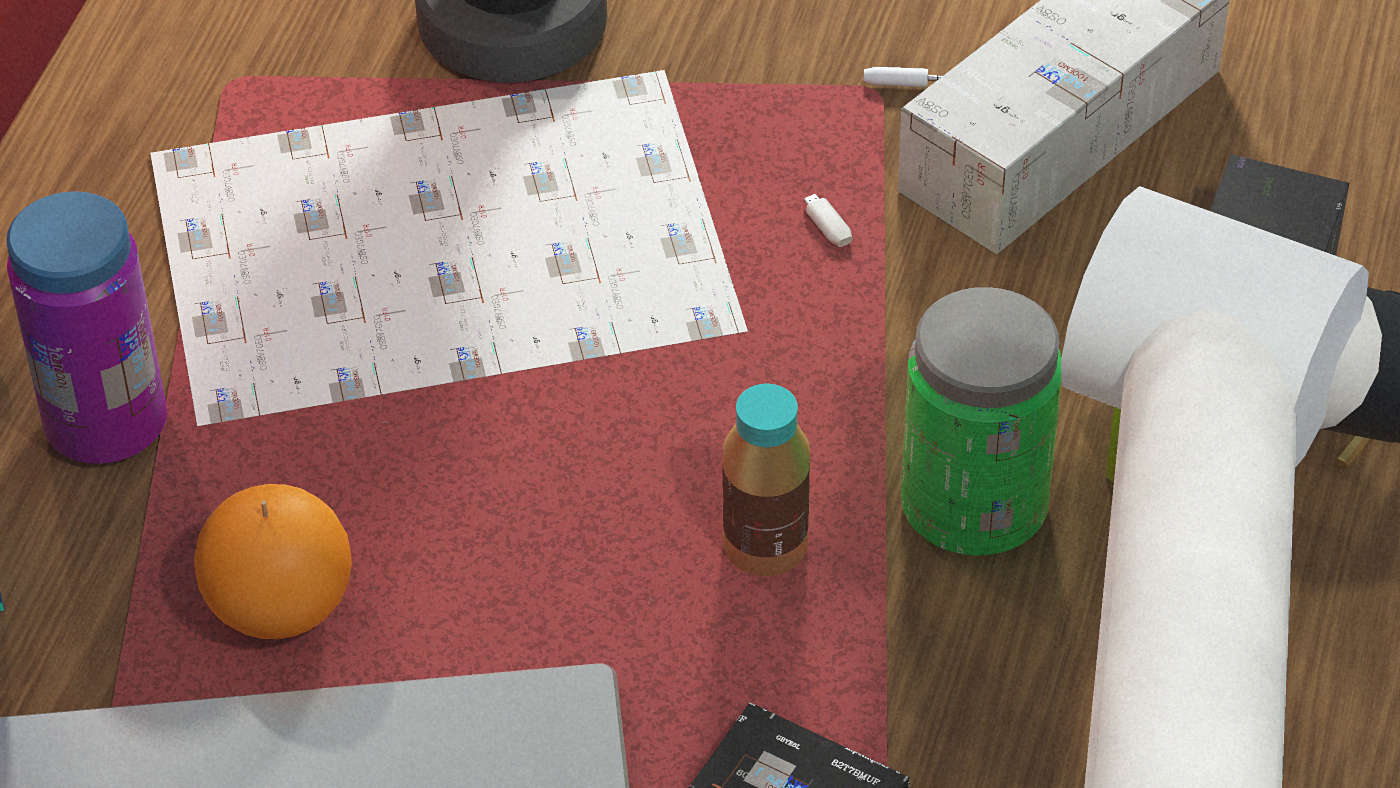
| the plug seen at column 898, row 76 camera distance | 1.98 m |
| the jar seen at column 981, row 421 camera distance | 1.67 m |
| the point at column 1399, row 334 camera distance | 1.48 m |
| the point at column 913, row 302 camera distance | 1.88 m |
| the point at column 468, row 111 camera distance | 1.97 m |
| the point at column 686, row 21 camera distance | 2.03 m |
